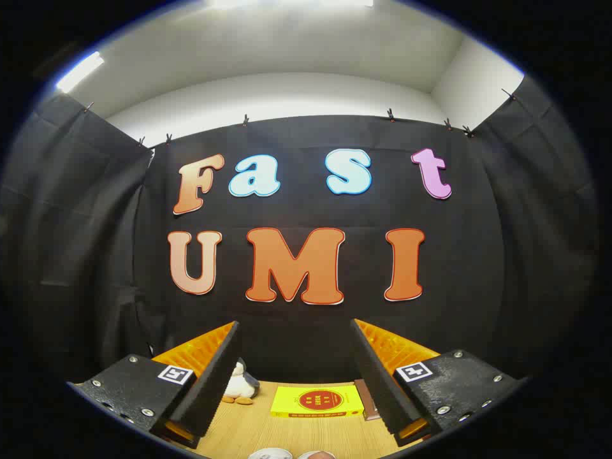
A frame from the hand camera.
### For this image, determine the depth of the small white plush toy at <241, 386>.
40.7 centimeters.

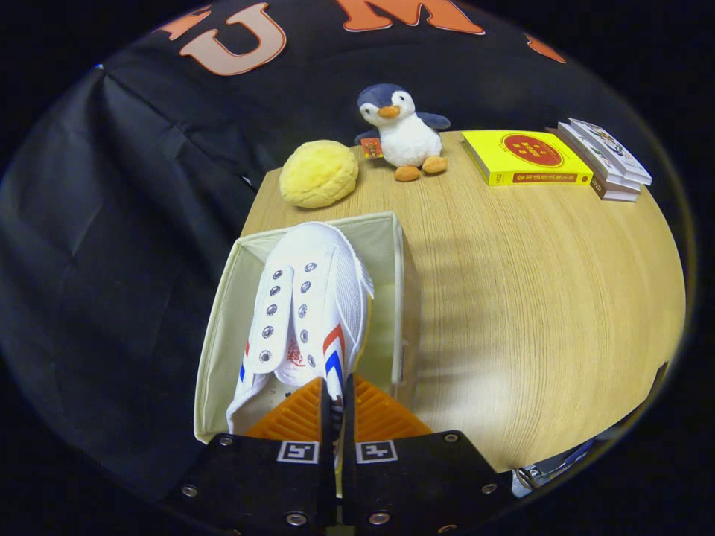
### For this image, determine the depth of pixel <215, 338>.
20.5 centimeters.

